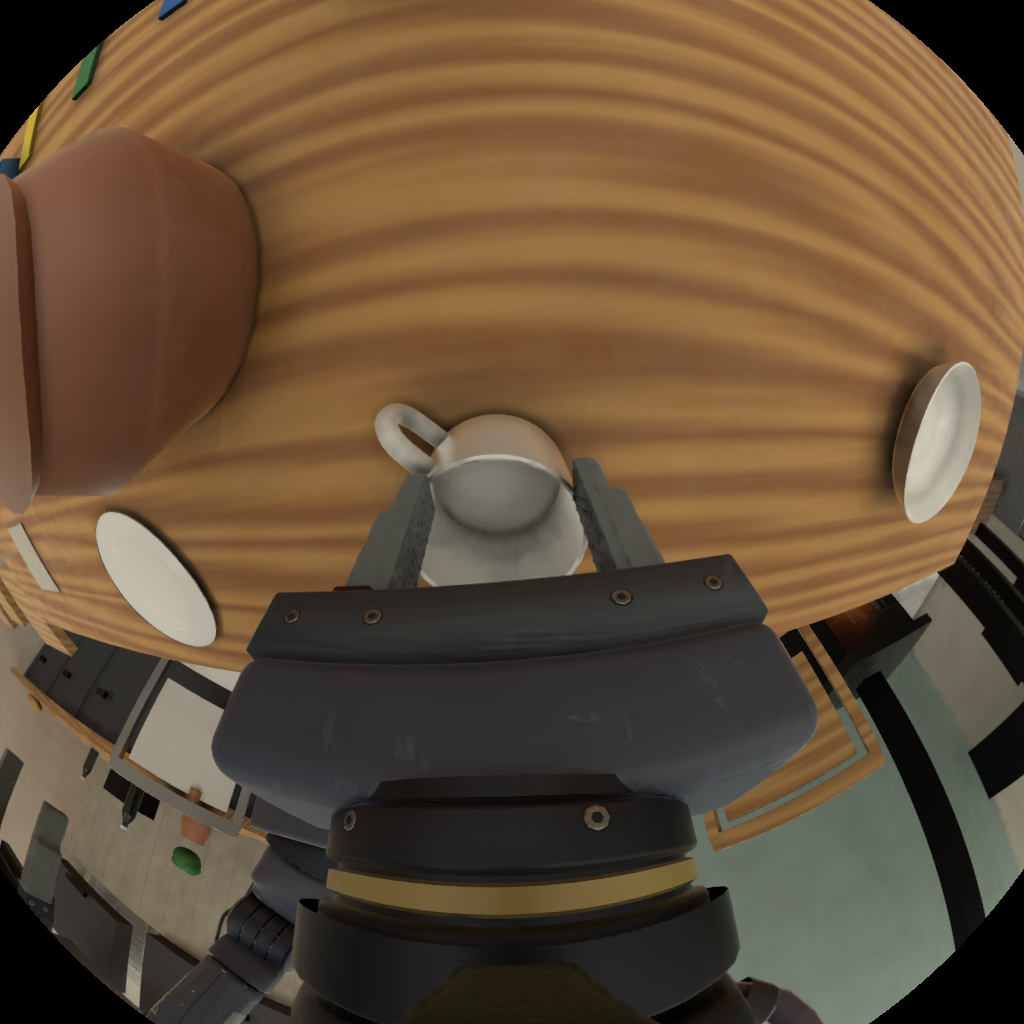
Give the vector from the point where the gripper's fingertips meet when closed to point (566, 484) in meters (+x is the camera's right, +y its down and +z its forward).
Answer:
(0.028, 0.000, 0.000)

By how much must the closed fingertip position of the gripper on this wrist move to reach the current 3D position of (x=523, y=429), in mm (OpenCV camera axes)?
(11, -31, 30)

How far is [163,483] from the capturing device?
225 millimetres

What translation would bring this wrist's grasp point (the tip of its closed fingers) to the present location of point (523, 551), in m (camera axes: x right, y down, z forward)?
(0.012, 0.036, 0.070)

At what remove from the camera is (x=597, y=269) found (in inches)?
6.73

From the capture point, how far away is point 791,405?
0.211 metres

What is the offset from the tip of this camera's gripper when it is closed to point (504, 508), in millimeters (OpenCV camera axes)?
(0, 9, 79)

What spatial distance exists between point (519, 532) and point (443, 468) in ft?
0.342

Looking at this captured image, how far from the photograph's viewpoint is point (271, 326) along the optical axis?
176 millimetres

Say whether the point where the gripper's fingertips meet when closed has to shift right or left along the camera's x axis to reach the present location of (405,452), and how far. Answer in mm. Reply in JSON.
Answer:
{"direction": "left", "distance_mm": 43}

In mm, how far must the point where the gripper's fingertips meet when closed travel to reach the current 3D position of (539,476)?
72

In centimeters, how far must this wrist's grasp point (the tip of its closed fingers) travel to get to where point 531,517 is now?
8.7

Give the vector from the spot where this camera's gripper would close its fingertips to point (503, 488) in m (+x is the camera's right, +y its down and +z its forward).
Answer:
(-0.001, -0.003, 0.071)

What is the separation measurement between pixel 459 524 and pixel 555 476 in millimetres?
105

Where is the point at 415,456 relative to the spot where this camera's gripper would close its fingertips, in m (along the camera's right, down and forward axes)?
(-0.039, -0.013, 0.000)

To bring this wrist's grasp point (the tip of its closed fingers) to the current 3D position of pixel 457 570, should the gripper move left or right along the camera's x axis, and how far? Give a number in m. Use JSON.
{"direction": "left", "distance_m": 0.027}

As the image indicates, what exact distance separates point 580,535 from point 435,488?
0.099 m

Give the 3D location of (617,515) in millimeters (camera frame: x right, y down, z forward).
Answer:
(34, 1, 117)

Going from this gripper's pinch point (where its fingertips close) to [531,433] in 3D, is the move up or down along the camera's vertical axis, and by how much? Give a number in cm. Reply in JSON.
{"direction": "up", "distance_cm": 2.9}

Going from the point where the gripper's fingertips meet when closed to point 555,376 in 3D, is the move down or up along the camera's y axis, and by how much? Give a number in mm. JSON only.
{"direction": "up", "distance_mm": 65}
